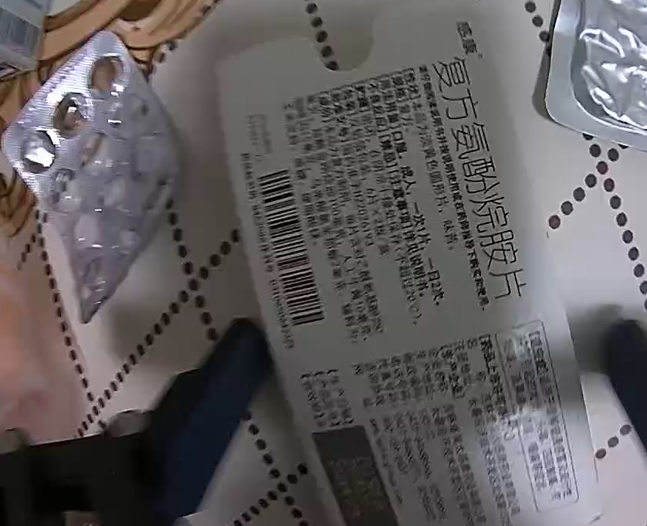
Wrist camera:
### How far away does the spot at column 290, row 517 sit from the point where this was shot? In inches, please. Roughly is fine.
approx. 5 inches

### I want to know how far the spot at column 212, row 52 is from the camera. In inches, please. Roughly is fine.
approx. 5 inches

### Distance from camera to the spot at column 367, row 425: does it exceed 9.2 inches?
no

### How far is the spot at column 212, row 52 from the spot at column 367, row 425? In inches, please. Roughly is fine.
approx. 4 inches

